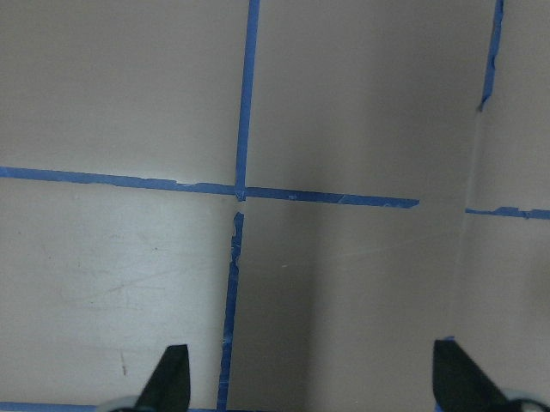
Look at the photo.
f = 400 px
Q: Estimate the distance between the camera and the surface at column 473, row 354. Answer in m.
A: 0.445m
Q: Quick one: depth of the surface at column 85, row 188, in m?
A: 0.388m
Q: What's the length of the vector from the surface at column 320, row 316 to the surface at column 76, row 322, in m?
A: 0.250m
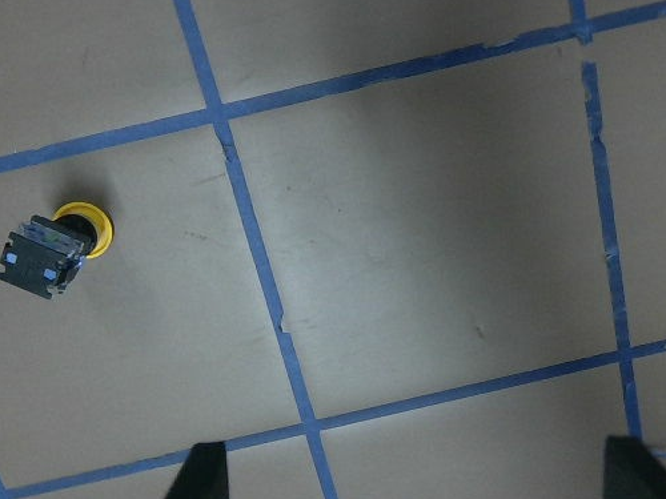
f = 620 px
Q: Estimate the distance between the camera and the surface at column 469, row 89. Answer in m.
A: 0.396m
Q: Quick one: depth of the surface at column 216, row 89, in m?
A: 0.395m
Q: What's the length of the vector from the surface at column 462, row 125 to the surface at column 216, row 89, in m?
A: 0.162m
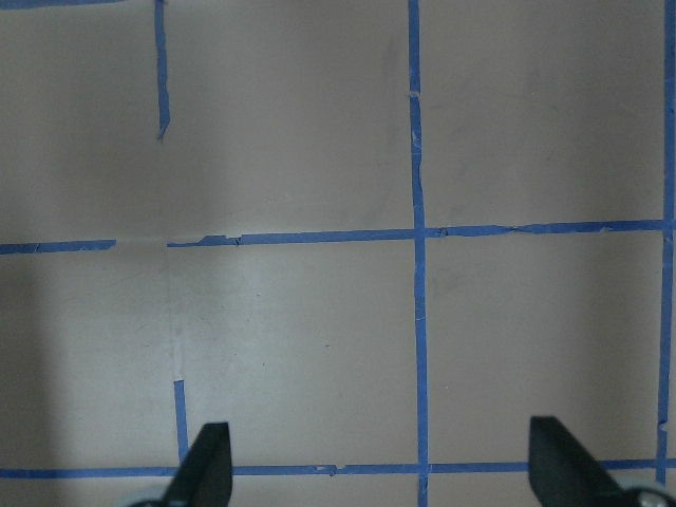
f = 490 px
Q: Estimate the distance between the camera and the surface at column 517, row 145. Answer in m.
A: 0.473m
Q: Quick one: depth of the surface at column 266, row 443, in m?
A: 0.508m
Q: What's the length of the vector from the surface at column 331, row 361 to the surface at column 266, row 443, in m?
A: 0.110m
